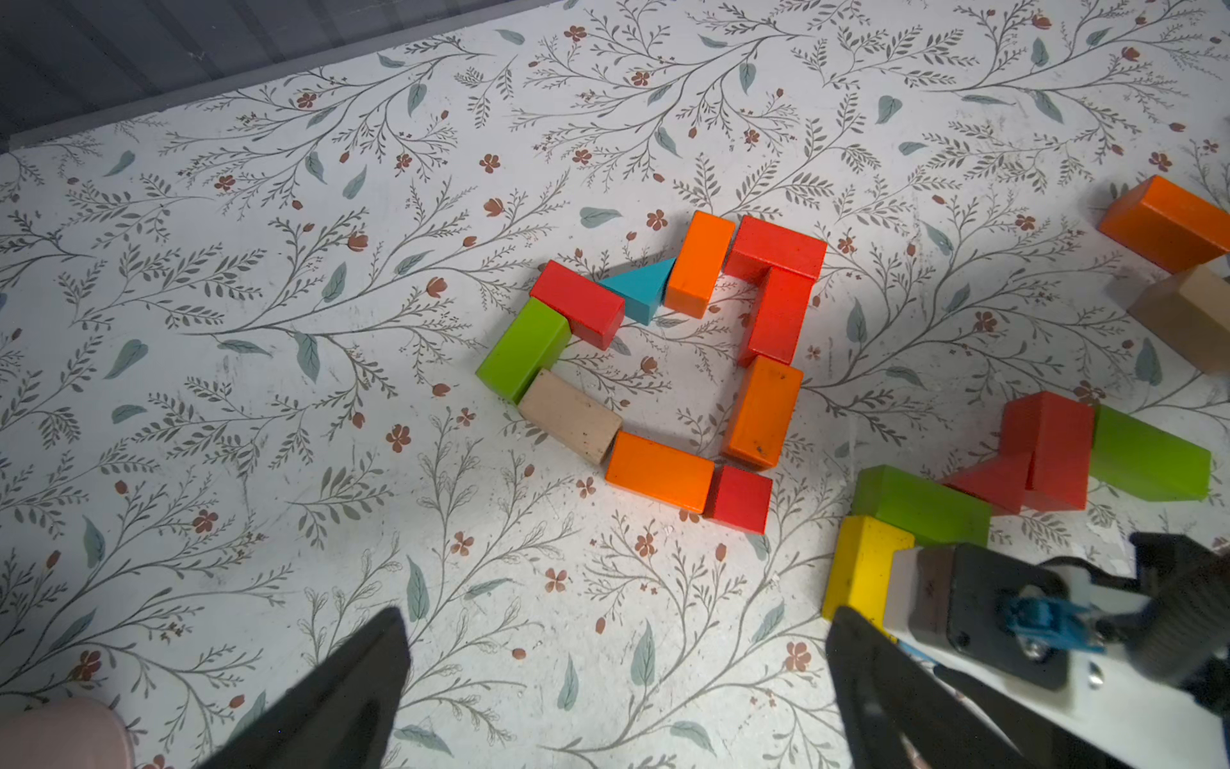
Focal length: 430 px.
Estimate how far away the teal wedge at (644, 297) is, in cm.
27.0
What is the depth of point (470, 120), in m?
0.359
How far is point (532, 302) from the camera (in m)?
0.279
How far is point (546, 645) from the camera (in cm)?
25.2
